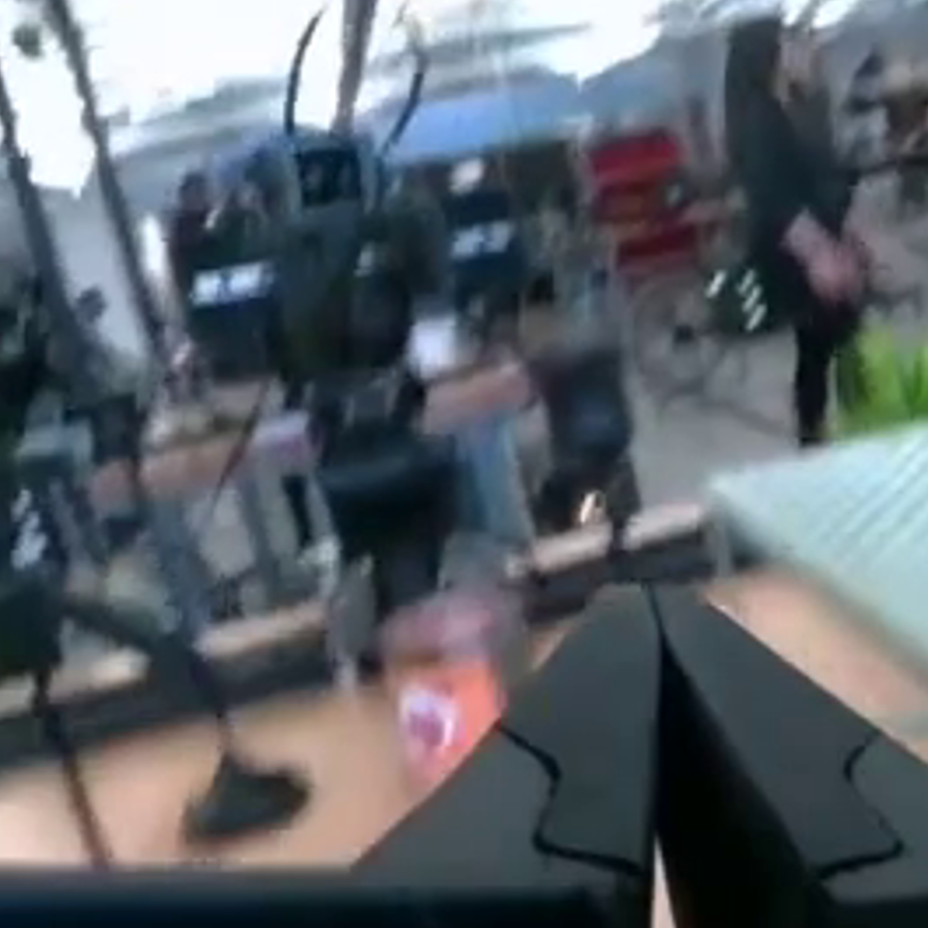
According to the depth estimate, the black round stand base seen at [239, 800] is 0.589 m from the camera.
